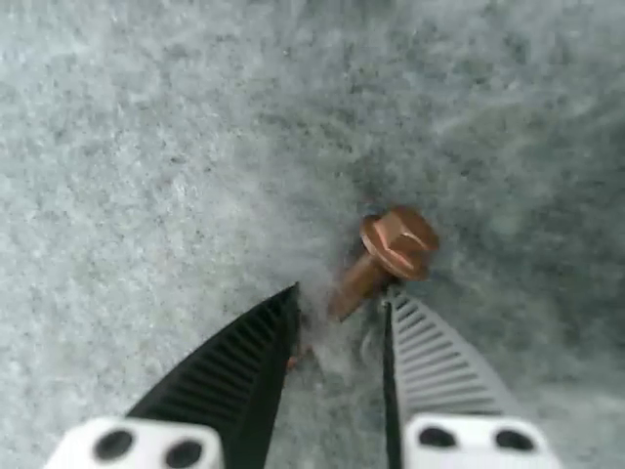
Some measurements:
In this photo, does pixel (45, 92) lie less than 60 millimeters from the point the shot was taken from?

no

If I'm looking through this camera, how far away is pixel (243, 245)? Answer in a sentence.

The estimated depth of pixel (243, 245) from the camera is 111 millimeters.

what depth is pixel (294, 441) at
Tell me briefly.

The picture puts pixel (294, 441) at a depth of 129 millimeters.

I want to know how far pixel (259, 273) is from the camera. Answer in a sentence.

The distance from the camera to pixel (259, 273) comes out to 113 millimeters.

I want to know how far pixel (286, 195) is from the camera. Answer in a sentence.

From the look of it, pixel (286, 195) is 104 millimeters from the camera.

